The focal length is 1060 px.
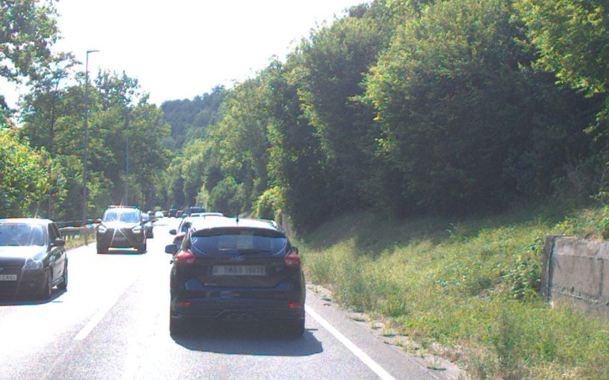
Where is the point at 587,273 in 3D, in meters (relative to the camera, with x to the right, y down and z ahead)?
(3.57, 1.01, 13.68)

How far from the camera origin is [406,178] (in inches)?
1215

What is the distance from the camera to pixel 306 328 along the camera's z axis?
1359 centimetres

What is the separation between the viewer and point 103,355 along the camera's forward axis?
37.6 ft

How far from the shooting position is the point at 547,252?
1528cm

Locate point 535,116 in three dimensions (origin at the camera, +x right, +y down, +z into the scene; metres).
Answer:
(5.20, -1.56, 24.37)

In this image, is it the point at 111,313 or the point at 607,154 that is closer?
the point at 111,313

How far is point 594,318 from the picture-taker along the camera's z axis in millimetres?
12607

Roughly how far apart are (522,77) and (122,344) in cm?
1480

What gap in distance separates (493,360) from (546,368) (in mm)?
600

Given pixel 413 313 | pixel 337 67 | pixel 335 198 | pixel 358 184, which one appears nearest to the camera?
pixel 413 313

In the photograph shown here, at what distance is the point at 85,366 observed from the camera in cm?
1051

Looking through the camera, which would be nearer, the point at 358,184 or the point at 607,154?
the point at 607,154

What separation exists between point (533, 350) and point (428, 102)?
1727 cm

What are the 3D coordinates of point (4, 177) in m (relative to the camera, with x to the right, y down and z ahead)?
(-13.88, -0.58, 48.12)

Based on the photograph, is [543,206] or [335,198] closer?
[543,206]

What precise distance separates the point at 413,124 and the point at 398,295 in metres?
13.0

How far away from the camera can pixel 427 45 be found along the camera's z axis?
29923mm

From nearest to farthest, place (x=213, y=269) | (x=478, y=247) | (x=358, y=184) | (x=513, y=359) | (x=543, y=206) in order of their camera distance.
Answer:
(x=513, y=359)
(x=213, y=269)
(x=478, y=247)
(x=543, y=206)
(x=358, y=184)

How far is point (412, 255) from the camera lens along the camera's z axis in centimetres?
2480

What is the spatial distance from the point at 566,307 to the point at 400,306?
3.23m

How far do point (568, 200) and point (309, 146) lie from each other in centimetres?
2468

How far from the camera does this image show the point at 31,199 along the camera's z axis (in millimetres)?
53189
